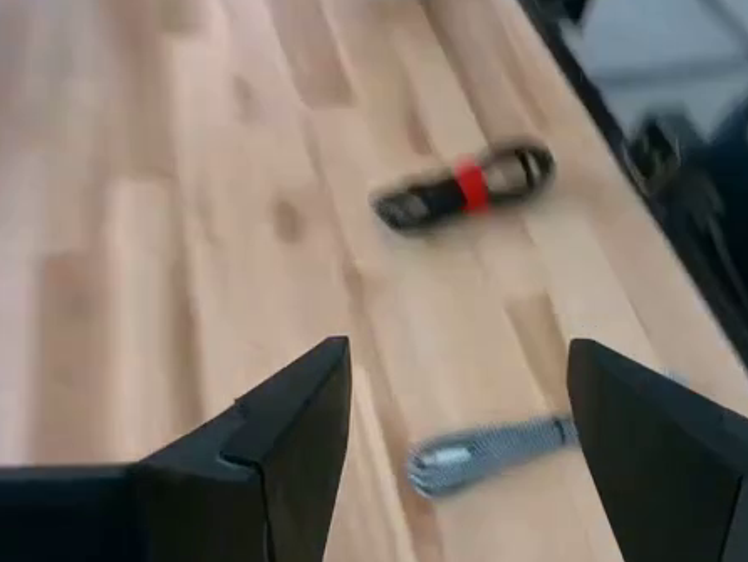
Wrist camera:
> Forward distance along the gripper's pointing direction, fingertips to the red strap near (472,175)? In millimetres, please. Return JSON.
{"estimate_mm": 260}
